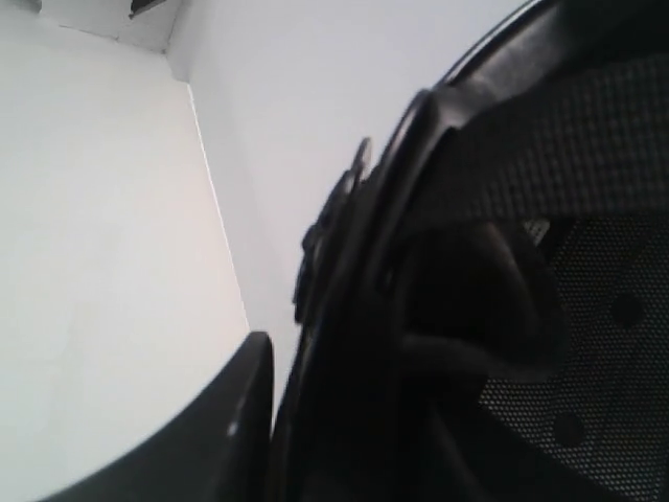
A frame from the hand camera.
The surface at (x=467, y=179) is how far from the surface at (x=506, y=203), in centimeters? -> ~0.7 centimeters
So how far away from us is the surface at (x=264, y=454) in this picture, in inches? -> ~3.8 inches
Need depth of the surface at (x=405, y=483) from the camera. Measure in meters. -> ~0.088 meters
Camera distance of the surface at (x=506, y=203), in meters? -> ~0.069 meters
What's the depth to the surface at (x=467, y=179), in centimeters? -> ~7.3 centimeters
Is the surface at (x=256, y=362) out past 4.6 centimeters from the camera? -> yes
